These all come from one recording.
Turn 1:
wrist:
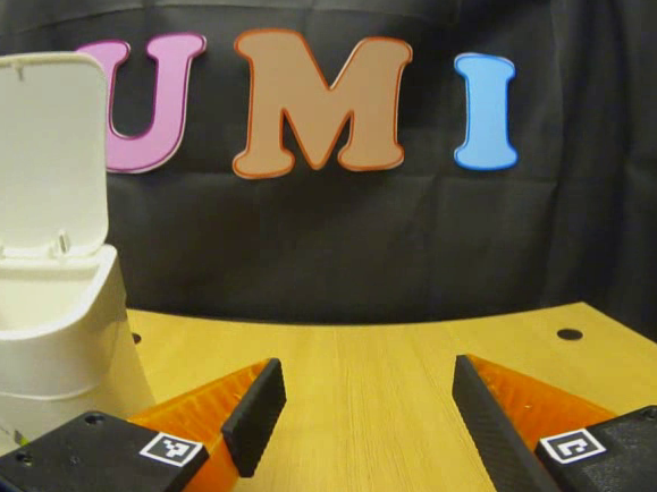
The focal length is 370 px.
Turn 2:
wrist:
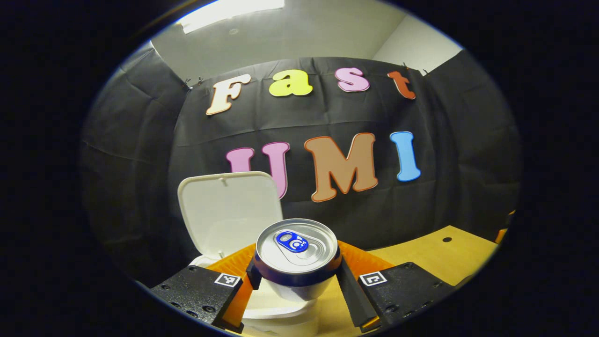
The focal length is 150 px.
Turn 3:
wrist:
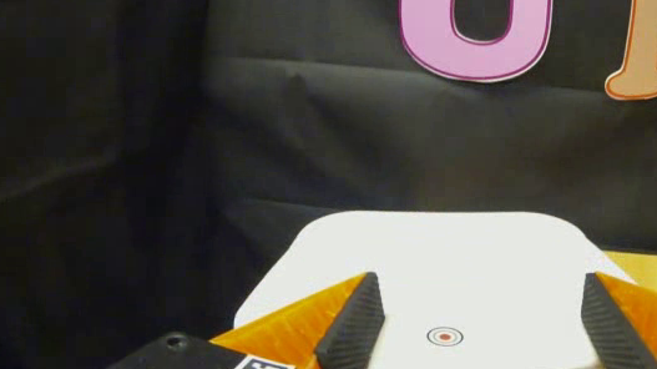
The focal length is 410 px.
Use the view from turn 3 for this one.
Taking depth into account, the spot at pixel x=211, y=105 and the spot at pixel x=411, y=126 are 45 cm apart.
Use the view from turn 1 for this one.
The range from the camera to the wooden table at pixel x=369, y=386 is 47 cm.
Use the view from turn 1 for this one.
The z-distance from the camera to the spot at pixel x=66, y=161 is 24 cm.
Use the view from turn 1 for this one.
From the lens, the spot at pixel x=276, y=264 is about 67 cm away.
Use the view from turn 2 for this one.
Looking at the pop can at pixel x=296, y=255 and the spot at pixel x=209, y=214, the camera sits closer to the pop can at pixel x=296, y=255.
